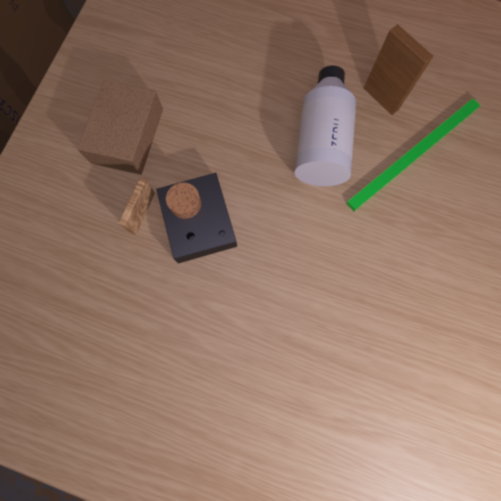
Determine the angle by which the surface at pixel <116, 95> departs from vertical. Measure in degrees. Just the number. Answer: 90
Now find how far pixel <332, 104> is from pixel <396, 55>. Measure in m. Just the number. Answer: 0.083
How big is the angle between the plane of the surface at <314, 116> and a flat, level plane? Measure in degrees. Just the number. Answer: 36
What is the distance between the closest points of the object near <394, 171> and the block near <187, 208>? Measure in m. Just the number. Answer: 0.131
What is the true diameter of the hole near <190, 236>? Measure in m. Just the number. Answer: 0.009
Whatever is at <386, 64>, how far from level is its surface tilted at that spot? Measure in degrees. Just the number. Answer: 90
